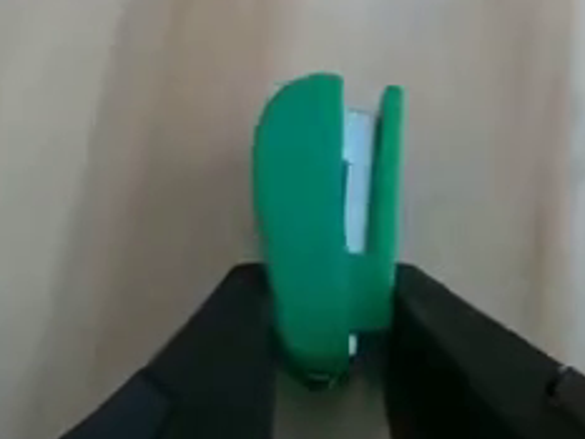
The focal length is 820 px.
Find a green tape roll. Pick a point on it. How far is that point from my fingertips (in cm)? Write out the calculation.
Where the fingertips would meet: pixel (342, 315), depth ≈ 10.9 cm
Green tape roll: pixel (327, 227), depth ≈ 9.9 cm
Forward = object depth − fingertip depth = 9.9 − 10.9 = -1.0 cm
Right of the fingertips ≈ -0.3 cm
Down from the fingertips ≈ -1.2 cm
Distance = √(forward² + right² + down²) = √((-1.0)² + (-0.3)² + (-1.2)²) = 1.6 cm
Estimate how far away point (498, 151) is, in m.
0.12
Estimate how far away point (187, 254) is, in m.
0.12
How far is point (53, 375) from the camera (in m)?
0.11
